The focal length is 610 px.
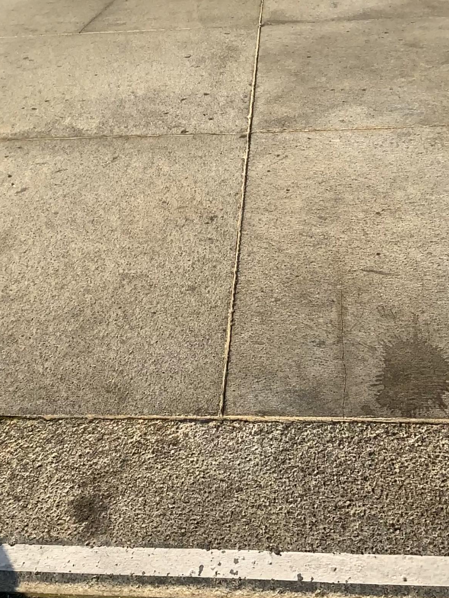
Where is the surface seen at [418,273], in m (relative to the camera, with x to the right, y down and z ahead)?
(0.51, -0.07, 1.58)

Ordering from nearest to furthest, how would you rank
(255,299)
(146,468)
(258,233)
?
(146,468), (255,299), (258,233)

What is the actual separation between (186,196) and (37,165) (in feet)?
2.09

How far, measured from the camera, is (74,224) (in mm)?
1881

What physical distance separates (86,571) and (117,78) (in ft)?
7.93

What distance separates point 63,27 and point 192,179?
2.29 metres

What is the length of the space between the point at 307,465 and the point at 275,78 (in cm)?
208

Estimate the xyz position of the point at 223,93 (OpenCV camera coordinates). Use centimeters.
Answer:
(0, -90, 266)

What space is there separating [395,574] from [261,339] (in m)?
0.60

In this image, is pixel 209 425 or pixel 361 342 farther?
pixel 361 342

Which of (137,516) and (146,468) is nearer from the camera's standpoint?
(137,516)

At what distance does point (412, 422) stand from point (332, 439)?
6.5 inches

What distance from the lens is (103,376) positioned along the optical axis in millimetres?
1366

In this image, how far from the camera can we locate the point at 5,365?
1419mm

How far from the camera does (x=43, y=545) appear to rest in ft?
3.48

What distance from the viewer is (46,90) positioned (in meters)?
2.83

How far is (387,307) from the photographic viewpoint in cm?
148

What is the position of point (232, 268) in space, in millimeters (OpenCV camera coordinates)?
(21, -85, 1655)

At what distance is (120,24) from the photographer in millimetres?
3705

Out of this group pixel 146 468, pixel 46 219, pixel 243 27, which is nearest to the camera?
pixel 146 468

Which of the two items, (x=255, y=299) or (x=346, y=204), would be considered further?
(x=346, y=204)

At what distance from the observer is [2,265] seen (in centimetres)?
175

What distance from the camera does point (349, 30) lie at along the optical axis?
3.26 m
